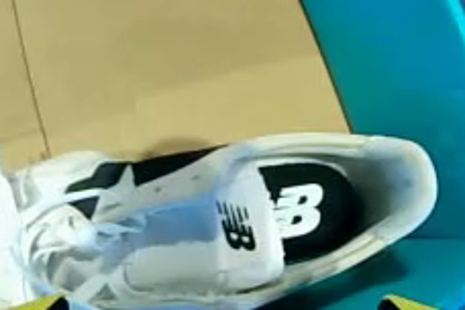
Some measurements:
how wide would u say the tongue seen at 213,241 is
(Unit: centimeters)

4 centimeters

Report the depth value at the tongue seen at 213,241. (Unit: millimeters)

The camera is 179 millimeters from the tongue seen at 213,241.

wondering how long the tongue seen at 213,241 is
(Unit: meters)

0.07 meters, roughly.

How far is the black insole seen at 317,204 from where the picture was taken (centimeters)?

Its depth is about 25 centimeters.

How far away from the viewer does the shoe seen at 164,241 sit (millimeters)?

I'd estimate 179 millimeters.

